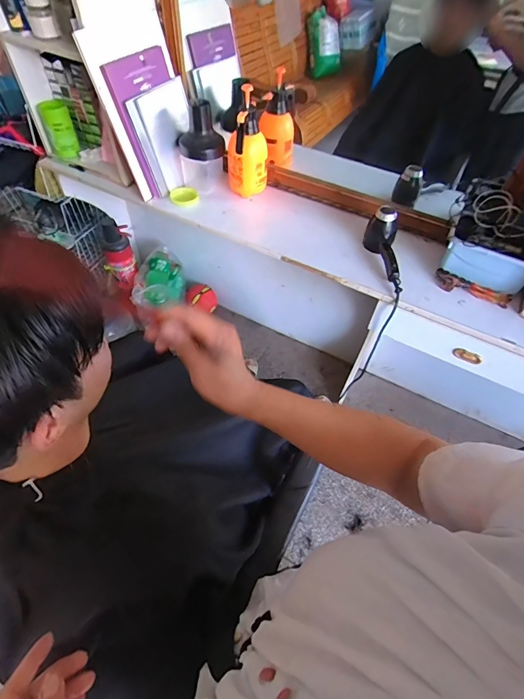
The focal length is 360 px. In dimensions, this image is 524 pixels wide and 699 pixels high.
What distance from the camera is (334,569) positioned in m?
0.273

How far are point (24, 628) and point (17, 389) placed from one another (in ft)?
1.125

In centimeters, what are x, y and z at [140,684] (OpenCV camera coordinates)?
(-14.4, 39.7, 42.6)

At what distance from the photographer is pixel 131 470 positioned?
0.445 m

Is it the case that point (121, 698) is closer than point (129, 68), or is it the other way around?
point (121, 698)

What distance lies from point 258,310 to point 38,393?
5.193 feet

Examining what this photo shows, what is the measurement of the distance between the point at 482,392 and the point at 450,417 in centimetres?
21.4

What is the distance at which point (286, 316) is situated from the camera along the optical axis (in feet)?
5.688

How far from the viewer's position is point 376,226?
1.039 meters

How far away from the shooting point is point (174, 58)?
3.775ft

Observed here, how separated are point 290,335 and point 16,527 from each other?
58.85 inches

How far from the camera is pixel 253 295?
177.1 cm

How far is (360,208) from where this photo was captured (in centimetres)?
117.4

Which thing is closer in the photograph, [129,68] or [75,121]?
[129,68]

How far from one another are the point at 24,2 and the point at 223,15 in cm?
66.3

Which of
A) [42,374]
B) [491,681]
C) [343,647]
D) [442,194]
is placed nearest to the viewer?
[491,681]

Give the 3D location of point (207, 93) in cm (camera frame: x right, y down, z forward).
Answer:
(-19.4, -91.3, 128.0)

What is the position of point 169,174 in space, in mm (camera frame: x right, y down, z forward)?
(-316, -599, 1231)

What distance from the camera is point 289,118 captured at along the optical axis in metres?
1.186

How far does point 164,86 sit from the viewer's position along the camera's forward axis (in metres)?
1.157

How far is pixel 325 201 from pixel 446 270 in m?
0.470

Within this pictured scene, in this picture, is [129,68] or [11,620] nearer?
[11,620]

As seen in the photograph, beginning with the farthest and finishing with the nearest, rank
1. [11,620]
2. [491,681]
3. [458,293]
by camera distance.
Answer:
1. [458,293]
2. [11,620]
3. [491,681]
